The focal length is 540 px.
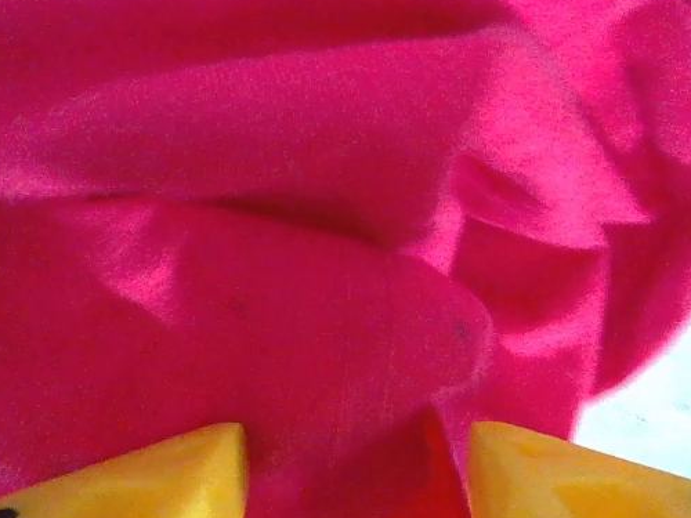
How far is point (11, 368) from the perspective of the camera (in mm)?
92

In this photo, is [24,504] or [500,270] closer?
[24,504]

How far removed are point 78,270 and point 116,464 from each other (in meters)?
0.034

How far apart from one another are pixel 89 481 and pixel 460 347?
59mm

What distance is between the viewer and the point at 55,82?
8.7cm

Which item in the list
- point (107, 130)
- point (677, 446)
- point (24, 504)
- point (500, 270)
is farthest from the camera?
point (677, 446)

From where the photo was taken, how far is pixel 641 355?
14.8cm

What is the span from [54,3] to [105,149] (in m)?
0.024

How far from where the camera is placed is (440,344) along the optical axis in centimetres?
9.2

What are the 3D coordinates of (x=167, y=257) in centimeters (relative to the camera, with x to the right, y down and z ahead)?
(-3.0, 0.0, 9.3)

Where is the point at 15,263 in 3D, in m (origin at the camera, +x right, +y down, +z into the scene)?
(-0.056, 0.001, 0.092)

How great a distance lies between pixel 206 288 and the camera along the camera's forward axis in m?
0.094

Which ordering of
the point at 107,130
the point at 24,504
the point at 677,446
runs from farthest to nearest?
the point at 677,446 → the point at 107,130 → the point at 24,504

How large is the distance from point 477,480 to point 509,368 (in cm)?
5.7

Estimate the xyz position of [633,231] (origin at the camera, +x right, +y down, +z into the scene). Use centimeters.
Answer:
(7.5, -0.7, 13.9)

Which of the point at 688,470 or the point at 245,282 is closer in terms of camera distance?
the point at 245,282

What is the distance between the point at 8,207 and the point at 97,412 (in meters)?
0.038

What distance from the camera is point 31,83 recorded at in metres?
0.087

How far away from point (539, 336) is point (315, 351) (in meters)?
0.067

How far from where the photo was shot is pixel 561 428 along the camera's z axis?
5.48 inches

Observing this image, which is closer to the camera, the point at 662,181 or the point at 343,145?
the point at 343,145

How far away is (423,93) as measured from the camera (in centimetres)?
9.0

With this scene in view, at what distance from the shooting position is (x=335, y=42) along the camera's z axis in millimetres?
94
